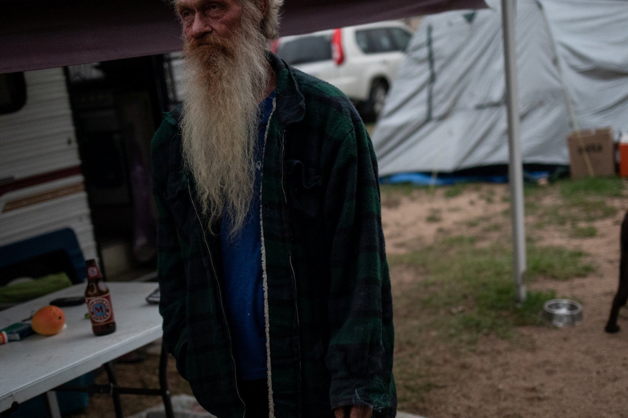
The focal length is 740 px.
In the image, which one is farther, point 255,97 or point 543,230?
point 543,230

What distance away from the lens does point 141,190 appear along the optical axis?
20.8ft

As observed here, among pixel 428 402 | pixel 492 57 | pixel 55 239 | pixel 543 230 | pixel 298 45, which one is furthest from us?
pixel 298 45

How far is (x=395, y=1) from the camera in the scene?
3838 millimetres

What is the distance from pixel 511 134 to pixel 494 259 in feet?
5.25

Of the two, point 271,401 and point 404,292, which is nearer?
point 271,401

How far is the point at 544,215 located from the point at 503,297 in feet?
7.64

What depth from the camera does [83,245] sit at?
17.0 ft

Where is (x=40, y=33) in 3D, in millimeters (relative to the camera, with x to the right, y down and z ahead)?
(-912, -585, 2546)

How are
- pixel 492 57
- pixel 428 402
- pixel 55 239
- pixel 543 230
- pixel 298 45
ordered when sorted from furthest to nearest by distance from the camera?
pixel 298 45 > pixel 492 57 > pixel 543 230 > pixel 55 239 > pixel 428 402

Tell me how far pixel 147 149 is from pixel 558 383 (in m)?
4.11

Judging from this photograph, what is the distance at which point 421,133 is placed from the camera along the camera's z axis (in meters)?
9.54

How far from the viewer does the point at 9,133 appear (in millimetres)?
4781

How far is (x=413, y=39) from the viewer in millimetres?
9775

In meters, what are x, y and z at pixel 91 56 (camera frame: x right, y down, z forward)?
(-0.77, -0.53, 2.64)

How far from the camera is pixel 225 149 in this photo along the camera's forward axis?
188 cm

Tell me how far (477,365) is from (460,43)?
19.1 feet

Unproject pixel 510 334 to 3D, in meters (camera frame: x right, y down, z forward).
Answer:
(1.25, 0.80, 4.67)

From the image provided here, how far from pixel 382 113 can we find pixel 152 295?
680cm

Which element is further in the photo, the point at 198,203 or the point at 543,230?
the point at 543,230

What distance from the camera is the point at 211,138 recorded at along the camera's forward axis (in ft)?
6.26

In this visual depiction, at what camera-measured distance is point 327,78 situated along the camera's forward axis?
12394mm

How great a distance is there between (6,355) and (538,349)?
2.99 metres
